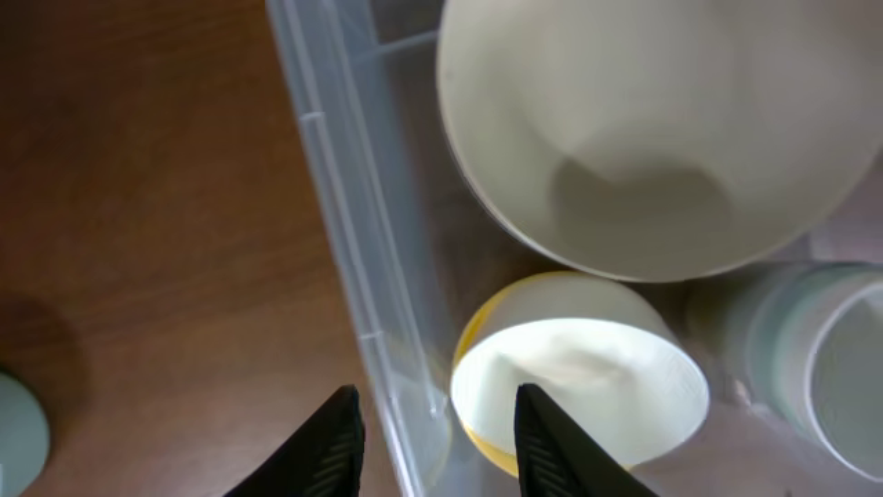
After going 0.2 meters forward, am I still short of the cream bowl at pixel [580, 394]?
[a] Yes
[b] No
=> [b] No
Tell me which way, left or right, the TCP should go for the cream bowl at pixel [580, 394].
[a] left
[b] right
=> [b] right
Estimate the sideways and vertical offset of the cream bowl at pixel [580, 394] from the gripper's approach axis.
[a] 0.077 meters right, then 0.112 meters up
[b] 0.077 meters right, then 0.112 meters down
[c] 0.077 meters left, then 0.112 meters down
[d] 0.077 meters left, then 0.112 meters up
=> [b] 0.077 meters right, then 0.112 meters down
